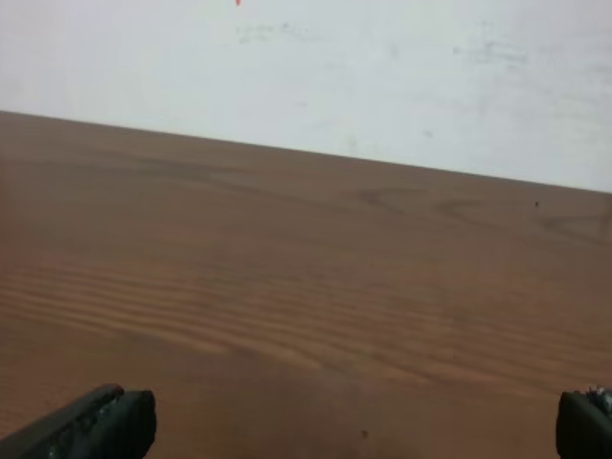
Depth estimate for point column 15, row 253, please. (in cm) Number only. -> 41.8
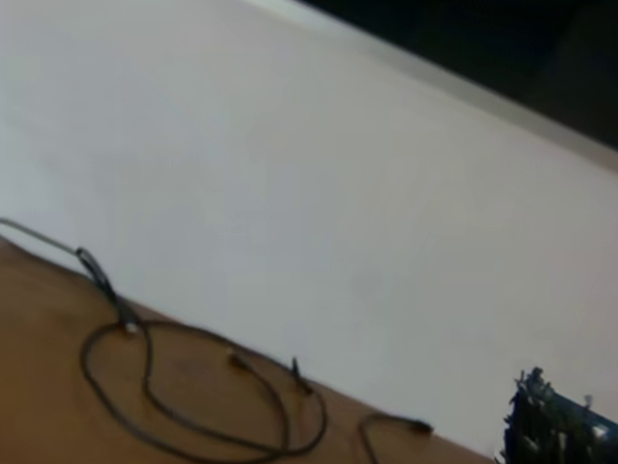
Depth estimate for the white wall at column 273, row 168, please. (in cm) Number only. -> 61.5
